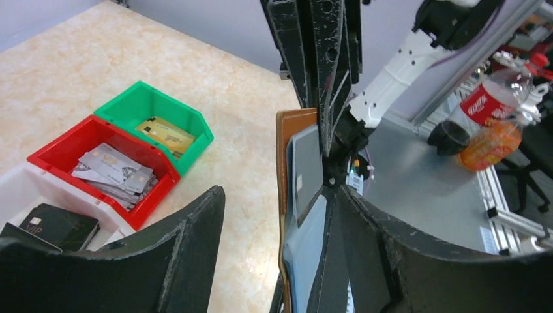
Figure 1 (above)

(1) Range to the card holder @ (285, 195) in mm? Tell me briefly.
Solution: Somewhere near 154 millimetres.
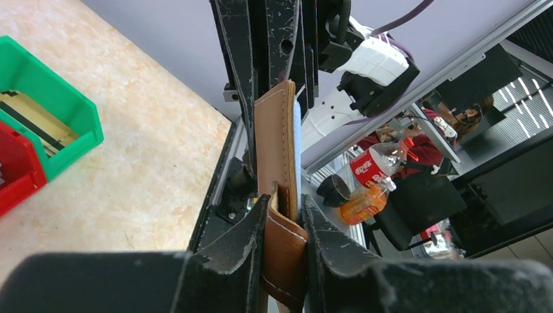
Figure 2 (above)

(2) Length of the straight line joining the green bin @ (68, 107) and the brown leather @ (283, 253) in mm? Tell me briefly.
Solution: Just about 500 millimetres.
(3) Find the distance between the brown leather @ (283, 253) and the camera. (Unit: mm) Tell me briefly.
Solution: Looks like 113 millimetres.
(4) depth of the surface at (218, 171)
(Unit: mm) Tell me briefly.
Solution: That's 726 millimetres.
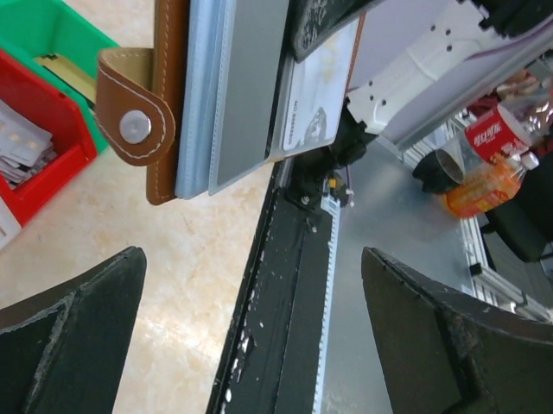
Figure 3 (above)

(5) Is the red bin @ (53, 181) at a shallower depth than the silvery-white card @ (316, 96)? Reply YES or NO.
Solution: NO
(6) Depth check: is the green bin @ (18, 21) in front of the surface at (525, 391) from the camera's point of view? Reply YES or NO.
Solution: NO
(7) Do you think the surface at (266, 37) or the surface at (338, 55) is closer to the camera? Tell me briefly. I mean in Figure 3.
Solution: The nearer one is the surface at (266, 37).
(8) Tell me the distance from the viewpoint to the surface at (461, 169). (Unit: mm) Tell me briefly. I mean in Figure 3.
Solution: 920 millimetres, roughly.
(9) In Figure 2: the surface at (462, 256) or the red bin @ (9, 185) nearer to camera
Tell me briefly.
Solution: It looks like the red bin @ (9, 185) is nearer.
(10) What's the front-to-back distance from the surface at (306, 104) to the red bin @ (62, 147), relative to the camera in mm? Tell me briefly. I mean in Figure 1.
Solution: by 215 millimetres
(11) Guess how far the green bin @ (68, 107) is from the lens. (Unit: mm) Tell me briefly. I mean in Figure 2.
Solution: I'd say 475 millimetres.
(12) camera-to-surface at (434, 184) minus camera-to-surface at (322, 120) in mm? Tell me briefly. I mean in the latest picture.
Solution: Depth difference is 675 millimetres.
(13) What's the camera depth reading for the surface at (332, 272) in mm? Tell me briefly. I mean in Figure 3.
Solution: 589 millimetres from the camera.
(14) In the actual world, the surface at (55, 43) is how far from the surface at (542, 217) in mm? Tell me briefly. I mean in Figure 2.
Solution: That's roughly 5021 millimetres.
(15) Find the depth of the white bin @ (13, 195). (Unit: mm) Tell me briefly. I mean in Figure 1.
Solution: Depth: 397 millimetres.
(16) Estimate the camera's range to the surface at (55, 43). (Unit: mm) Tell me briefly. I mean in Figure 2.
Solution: It's roughly 593 millimetres from the lens.
